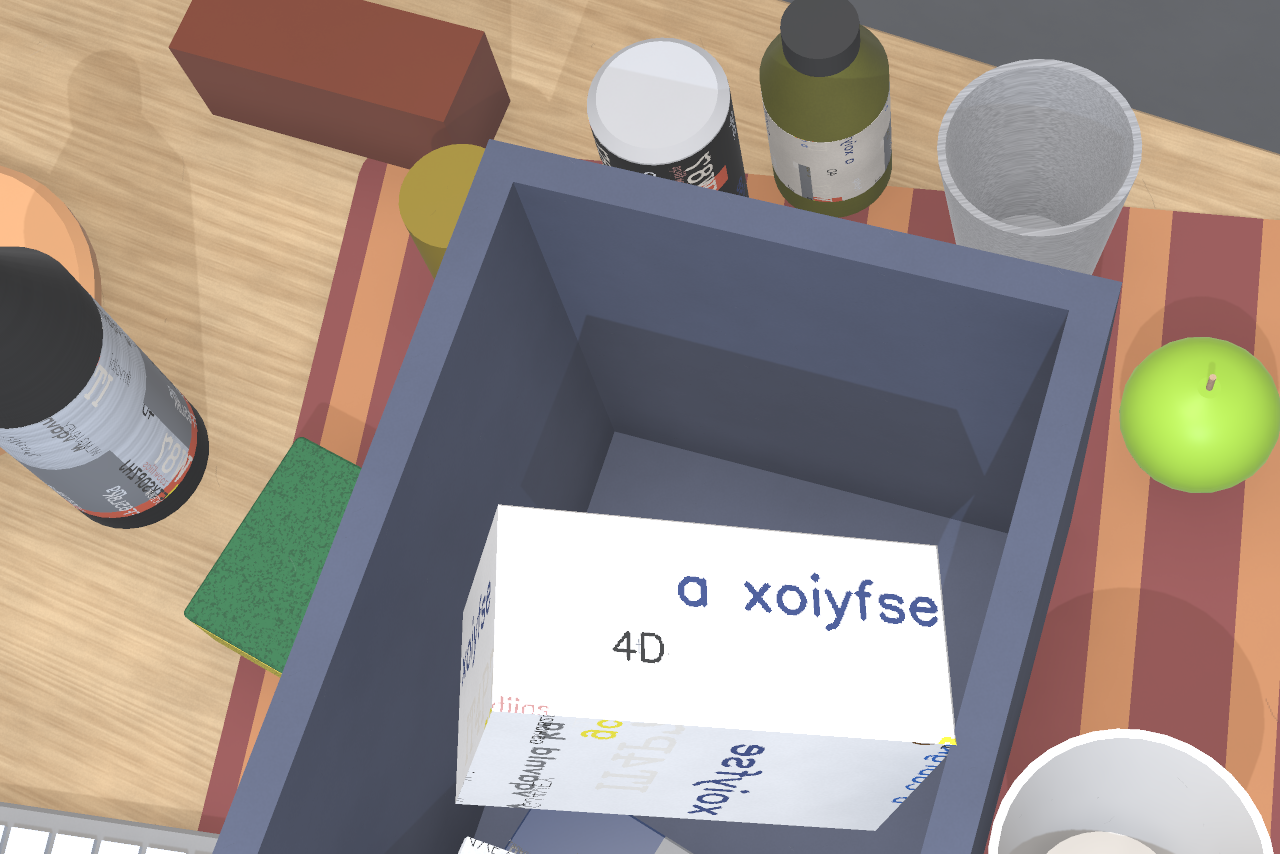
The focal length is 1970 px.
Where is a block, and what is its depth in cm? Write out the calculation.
Location: (344, 74)
Opposite edges: (177, 30), (503, 115)
Apparent size = √((503 - 177)² + (115 - 30)²) = 337 px
Physical size ≈ 14.5 cm
Depth = focal length · physical size / apparent size = 1970 · 14.5 / 337 = 84.8 cm
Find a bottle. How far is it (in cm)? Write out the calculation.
Location: (827, 109)
Opposite edges: (764, 111), (890, 106)
Apparent size = √((890 - 764)² + (111 - 106)²) = 126 px
Physical size ≈ 5.0 cm
Depth = focal length · physical size / apparent size = 1970 · 5.0 / 126 = 78.2 cm
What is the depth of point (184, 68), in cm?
86.4
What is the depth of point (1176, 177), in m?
0.828
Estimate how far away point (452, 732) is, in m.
0.699
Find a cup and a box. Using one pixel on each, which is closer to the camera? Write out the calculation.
Cup: pixel (1038, 162), depth ≈ 79.1 cm
Box: pixel (700, 671), depth ≈ 52.7 cm
Compare the depths: 52.7 < 79.1
Closer: box
